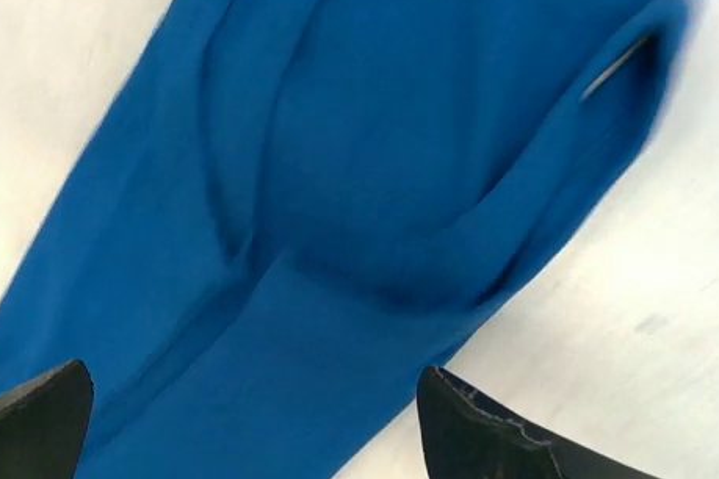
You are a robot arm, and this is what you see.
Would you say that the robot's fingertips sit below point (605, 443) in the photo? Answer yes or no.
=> no
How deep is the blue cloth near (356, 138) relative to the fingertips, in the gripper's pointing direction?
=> 146 mm
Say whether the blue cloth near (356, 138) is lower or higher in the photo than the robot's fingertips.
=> higher
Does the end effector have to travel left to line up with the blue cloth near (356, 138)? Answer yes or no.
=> no
